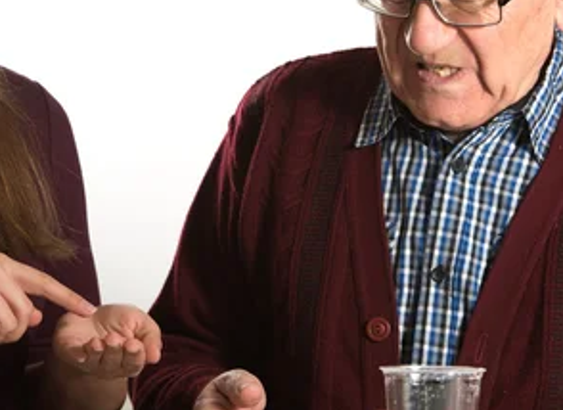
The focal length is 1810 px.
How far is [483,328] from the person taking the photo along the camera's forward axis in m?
2.34

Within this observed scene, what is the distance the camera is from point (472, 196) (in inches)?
95.4

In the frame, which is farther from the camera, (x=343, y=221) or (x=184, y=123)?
(x=184, y=123)

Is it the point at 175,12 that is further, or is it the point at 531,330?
the point at 175,12

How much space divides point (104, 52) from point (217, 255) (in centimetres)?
135

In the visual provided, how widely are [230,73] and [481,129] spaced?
5.10 ft

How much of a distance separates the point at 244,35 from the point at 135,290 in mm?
604

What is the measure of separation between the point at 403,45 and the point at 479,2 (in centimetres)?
12

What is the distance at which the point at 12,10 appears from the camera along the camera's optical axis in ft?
12.6

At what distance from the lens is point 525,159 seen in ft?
8.02

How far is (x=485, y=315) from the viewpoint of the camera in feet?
7.70

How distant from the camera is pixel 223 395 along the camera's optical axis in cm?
221

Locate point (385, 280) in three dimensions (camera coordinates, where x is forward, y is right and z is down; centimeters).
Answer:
(240, 14, 10)

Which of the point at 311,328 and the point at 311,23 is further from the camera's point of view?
the point at 311,23

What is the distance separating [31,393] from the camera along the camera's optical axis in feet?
8.57

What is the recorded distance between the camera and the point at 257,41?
12.9ft

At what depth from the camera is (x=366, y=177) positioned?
2483mm

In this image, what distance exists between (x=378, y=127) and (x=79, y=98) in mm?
1500

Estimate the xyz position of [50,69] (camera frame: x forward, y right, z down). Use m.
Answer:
(3.87, -0.50, -0.29)

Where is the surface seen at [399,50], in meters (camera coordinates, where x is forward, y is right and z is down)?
(2.37, 0.15, -0.20)

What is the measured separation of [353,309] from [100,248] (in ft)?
5.16
